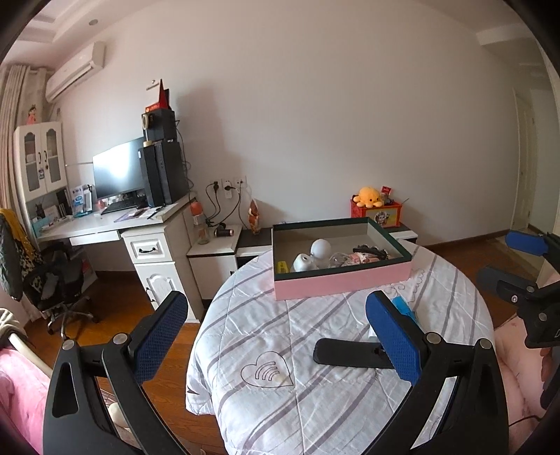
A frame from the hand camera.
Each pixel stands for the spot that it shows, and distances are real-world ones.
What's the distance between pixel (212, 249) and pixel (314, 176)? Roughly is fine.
809 millimetres
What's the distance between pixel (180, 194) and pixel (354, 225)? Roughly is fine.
1071 millimetres
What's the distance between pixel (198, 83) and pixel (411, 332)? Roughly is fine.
1610 millimetres
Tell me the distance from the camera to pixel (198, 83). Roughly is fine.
1151 millimetres
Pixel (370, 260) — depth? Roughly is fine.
388 millimetres
